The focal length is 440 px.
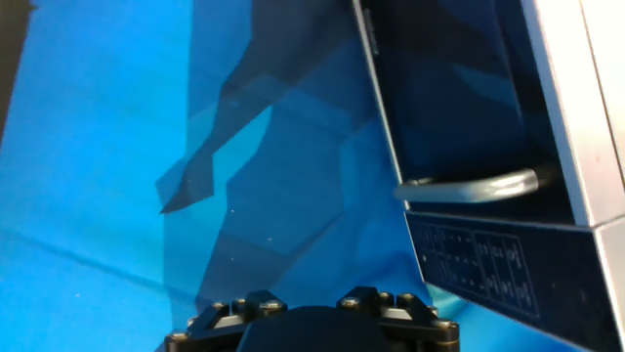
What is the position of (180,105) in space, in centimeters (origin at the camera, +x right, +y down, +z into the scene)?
(-13.5, -7.7, 44.0)

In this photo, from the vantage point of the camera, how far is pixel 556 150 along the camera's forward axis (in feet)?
0.777

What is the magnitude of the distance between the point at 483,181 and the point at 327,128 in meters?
0.227

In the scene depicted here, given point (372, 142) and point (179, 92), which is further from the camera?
point (372, 142)

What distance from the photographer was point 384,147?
1.585 ft

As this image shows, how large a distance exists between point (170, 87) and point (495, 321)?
425 millimetres

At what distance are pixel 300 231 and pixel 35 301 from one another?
0.254 metres

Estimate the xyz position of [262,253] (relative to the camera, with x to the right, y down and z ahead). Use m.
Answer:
(-0.055, 0.073, 0.452)

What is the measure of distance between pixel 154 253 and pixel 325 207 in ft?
0.578

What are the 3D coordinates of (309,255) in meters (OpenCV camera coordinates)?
(-0.008, 0.077, 0.462)

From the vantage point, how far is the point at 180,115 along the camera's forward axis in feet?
1.443

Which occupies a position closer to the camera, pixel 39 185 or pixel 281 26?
pixel 39 185

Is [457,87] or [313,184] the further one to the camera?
[313,184]

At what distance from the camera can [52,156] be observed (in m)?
0.413

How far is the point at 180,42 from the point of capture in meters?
0.442

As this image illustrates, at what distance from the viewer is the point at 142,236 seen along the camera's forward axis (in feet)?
1.403

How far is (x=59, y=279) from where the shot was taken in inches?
16.16

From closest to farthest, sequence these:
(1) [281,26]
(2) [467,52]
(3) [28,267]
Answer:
1. (2) [467,52]
2. (3) [28,267]
3. (1) [281,26]

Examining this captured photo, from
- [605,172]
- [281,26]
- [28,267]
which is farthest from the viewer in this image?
[281,26]

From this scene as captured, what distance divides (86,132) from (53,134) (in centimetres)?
2.9

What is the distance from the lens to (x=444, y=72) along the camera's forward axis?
1.081 feet

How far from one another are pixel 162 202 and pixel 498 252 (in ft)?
1.003

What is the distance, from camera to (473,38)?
286 millimetres
